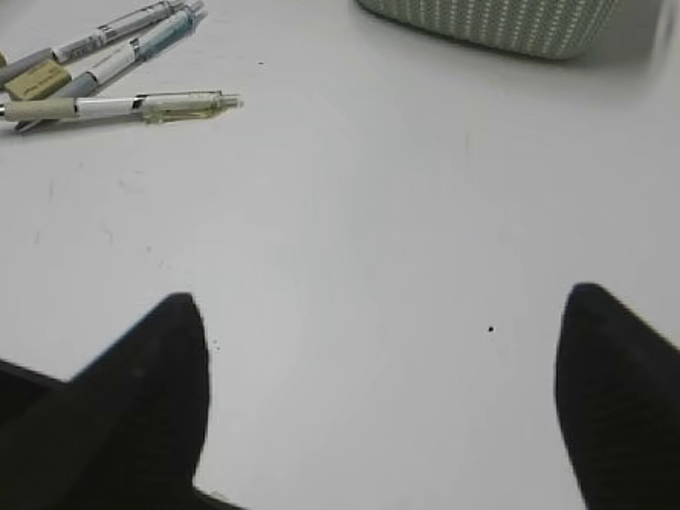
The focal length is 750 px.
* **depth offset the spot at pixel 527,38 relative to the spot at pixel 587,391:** 0.352 m
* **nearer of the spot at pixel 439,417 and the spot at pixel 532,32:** The spot at pixel 439,417
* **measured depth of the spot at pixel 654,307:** 0.377 m
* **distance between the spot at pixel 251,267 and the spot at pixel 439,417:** 0.122 m
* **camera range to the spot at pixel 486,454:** 0.339 m
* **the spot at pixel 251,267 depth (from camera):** 0.392 m
